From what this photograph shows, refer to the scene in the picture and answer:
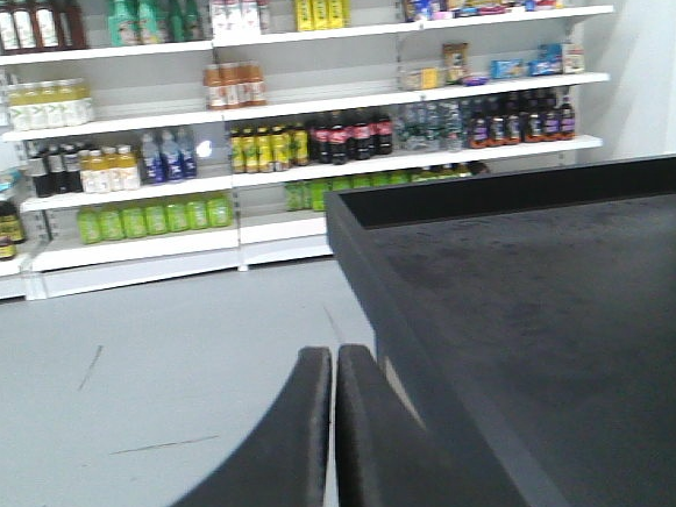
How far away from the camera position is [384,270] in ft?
2.27

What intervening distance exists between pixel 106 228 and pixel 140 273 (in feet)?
0.92

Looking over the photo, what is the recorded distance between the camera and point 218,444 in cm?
152.6

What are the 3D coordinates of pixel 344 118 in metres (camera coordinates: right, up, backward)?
(0.031, 0.644, -2.723)

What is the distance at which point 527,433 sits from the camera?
50.8 centimetres

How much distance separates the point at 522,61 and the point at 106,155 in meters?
2.01

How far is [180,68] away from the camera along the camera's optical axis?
261.7cm

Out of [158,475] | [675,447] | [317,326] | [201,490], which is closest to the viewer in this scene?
[201,490]

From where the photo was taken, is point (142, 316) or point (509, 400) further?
point (142, 316)

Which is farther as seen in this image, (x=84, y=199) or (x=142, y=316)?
(x=84, y=199)

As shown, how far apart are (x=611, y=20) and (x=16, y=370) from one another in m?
2.94

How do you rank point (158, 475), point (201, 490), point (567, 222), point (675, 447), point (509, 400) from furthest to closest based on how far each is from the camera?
point (158, 475) → point (567, 222) → point (509, 400) → point (675, 447) → point (201, 490)

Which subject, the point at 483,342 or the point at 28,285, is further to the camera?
the point at 28,285

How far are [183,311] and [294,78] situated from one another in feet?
4.02

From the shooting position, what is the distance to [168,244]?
101.63 inches

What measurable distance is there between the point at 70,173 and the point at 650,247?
2328 mm

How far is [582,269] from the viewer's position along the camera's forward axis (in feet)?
2.68

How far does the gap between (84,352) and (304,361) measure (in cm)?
214.6

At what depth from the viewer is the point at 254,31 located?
2410mm

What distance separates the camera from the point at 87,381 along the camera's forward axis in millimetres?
1855

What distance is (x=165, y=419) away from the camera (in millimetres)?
1648

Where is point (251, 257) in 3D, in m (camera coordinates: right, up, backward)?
(-0.392, -0.019, -2.606)

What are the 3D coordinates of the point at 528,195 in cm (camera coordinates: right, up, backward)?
(35.5, 10.8, -108.2)
